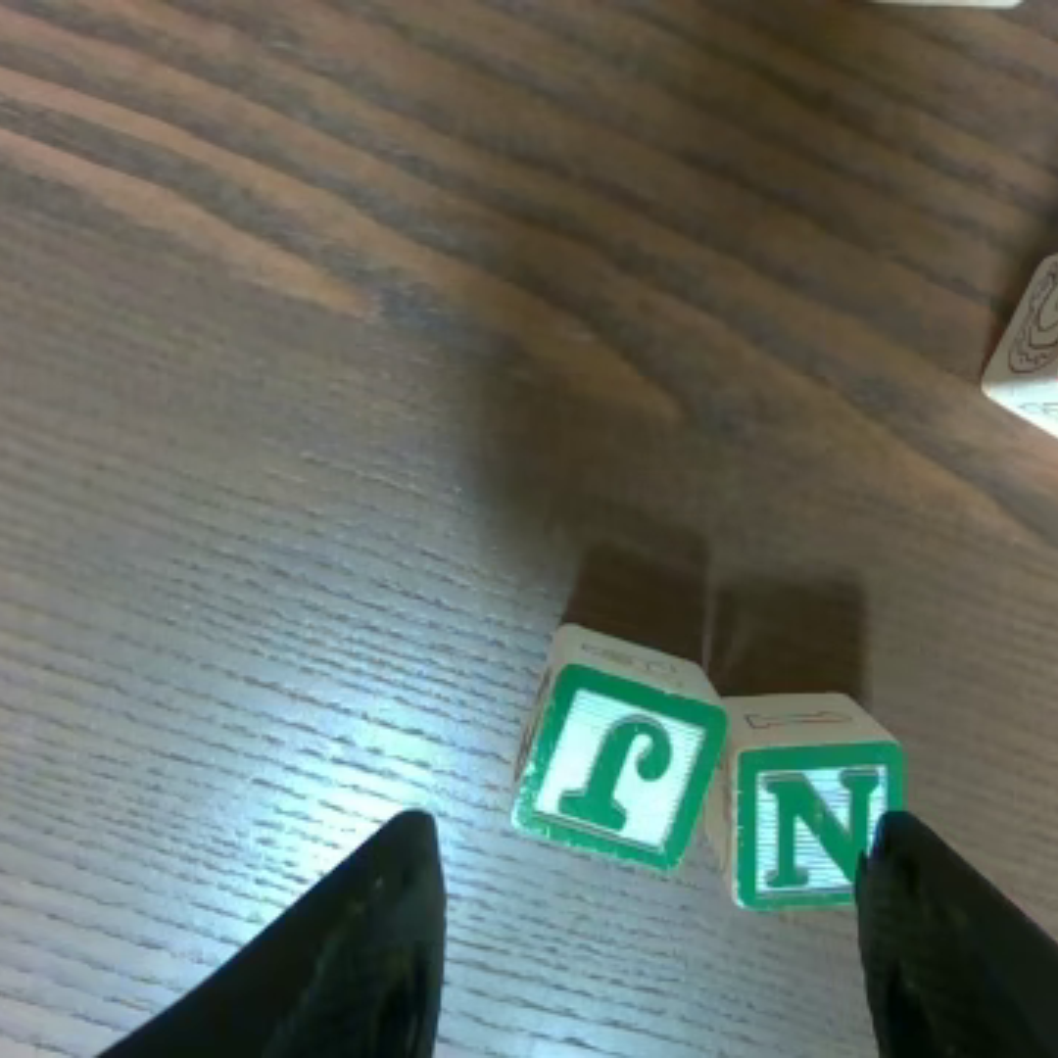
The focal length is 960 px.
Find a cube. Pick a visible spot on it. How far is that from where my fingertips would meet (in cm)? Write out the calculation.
Where the fingertips would meet: at (633, 869), depth ≈ 9.5 cm
Cube: at (621, 747), depth ≈ 15.8 cm
Forward = object depth - fingertip depth = 15.8 - 9.5 = 6.3 cm
Right of the fingertips ≈ -0.3 cm
Down from the fingertips ≈ 0.2 cm
Distance = sqrt(forward^2 + right^2 + down^2) = sqrt(6.3^2 + (-0.3)^2 + 0.2^2) = 6.3 cm
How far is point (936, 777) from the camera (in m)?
0.196
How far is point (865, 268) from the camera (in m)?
0.184
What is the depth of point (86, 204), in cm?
16.9
